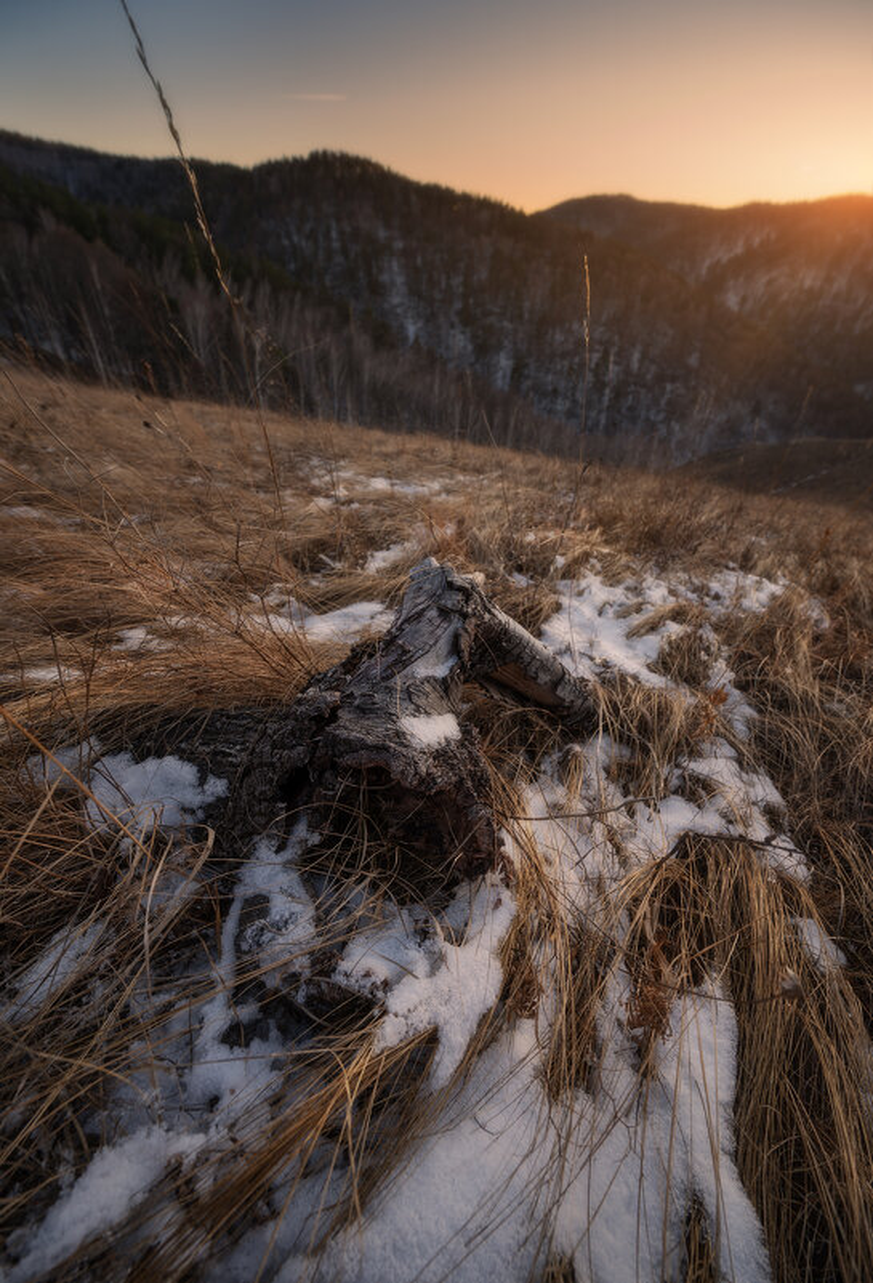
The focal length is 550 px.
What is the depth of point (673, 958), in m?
0.993
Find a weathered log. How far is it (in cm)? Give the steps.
Location: (391, 731)
Opposite edges: (221, 820), (548, 651)
Size in pixels = sqrt((548 - 221)^2 + (820 - 651)^2) = 368 px
True size ≈ 65.0 cm
Distance = focal length * true size / size in pixels = 550 * 65.0 / 368 = 97.1 cm
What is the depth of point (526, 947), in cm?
93.7
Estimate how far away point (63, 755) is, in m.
1.101
